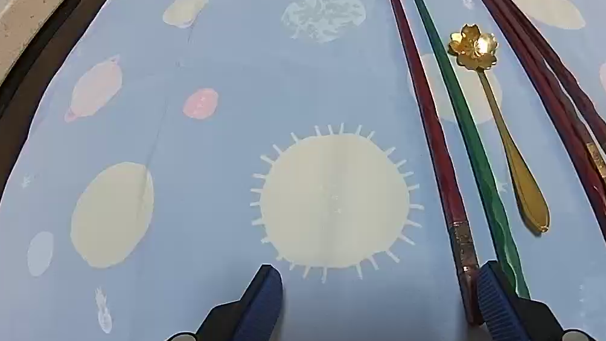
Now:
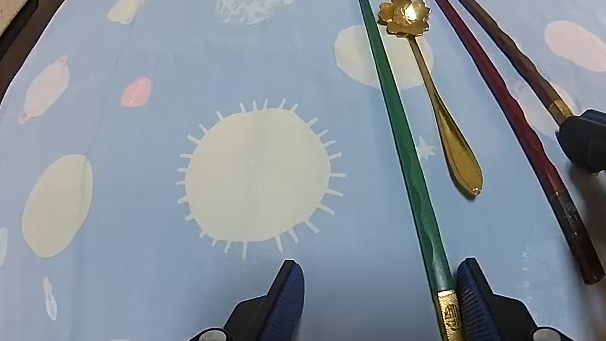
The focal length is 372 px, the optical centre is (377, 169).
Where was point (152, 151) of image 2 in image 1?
[221, 167]
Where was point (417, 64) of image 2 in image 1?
[487, 98]
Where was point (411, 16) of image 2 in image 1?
[482, 49]
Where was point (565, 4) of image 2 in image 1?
out of view
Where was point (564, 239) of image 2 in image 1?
out of view
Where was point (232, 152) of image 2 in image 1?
[309, 176]
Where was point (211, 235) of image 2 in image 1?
[289, 259]
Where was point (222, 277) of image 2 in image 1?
[301, 302]
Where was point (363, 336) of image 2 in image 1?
out of view
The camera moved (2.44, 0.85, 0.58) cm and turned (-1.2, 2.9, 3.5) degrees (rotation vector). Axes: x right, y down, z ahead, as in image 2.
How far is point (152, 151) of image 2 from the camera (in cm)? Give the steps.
Match in image 1: (221, 167)
Lens distortion: too large to triangulate
Estimated depth ≈ 14.5 cm
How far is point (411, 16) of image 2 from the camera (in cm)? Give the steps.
Match in image 1: (482, 49)
Lens distortion: too large to triangulate
Estimated depth ≈ 18.1 cm
